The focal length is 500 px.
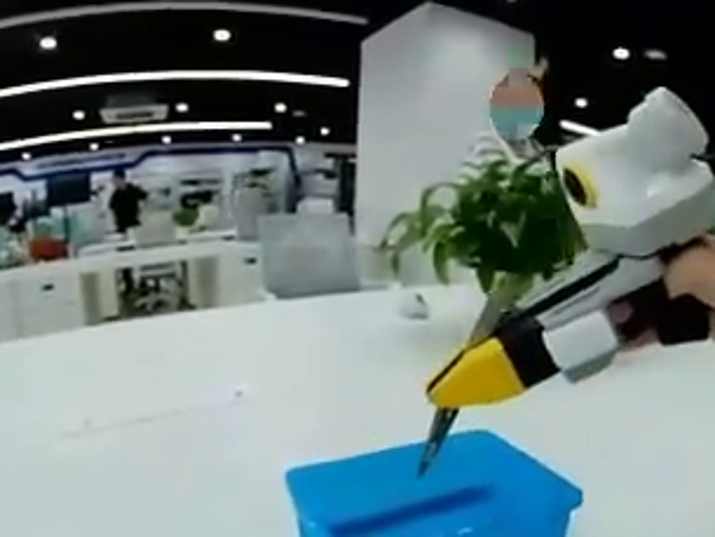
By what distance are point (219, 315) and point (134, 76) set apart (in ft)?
13.99

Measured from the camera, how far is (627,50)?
3.39m

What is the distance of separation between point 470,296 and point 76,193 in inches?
190.90

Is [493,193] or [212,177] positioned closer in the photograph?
[493,193]

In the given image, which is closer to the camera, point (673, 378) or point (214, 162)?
point (673, 378)

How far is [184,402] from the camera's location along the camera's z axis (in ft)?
1.89

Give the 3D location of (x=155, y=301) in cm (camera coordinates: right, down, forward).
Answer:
(-190.9, 24.5, 440.0)

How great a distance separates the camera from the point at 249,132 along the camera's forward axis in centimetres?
506.4

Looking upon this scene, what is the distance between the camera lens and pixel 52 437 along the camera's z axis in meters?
0.47

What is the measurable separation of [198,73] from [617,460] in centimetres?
495.3

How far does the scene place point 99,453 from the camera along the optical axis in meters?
0.44

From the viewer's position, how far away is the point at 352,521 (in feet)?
1.06

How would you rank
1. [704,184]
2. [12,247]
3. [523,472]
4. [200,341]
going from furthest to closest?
[12,247] → [200,341] → [523,472] → [704,184]

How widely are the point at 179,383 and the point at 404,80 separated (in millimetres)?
3098

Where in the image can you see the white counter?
(1, 500)

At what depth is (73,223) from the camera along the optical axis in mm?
4583

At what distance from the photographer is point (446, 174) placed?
315.3 centimetres

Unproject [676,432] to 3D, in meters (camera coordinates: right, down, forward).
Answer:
(0.352, 0.171, 0.442)
